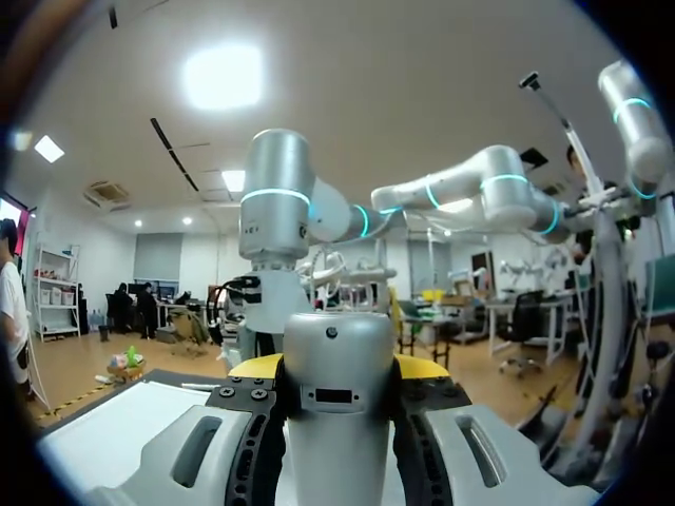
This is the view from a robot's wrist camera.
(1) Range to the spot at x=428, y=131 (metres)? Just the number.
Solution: 1.98
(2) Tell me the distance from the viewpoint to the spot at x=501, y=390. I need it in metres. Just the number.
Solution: 1.41
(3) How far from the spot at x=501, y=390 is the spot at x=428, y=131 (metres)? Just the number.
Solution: 2.71
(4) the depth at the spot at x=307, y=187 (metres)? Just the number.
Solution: 0.30
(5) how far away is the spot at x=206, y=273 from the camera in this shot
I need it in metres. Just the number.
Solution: 4.21
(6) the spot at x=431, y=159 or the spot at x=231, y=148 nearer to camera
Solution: spot at x=231, y=148
